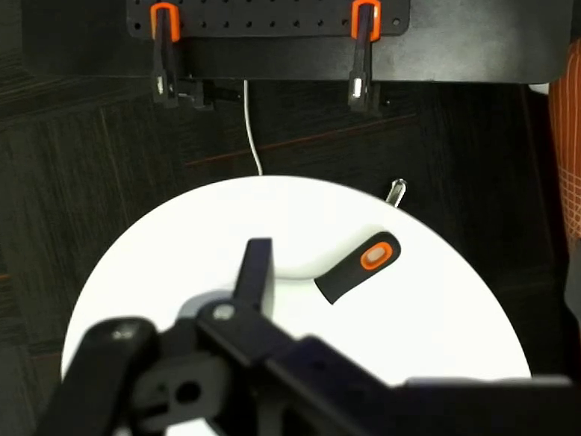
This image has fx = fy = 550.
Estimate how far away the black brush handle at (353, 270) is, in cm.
61.5
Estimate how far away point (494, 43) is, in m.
0.575
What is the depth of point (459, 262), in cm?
61.6
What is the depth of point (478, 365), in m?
0.626
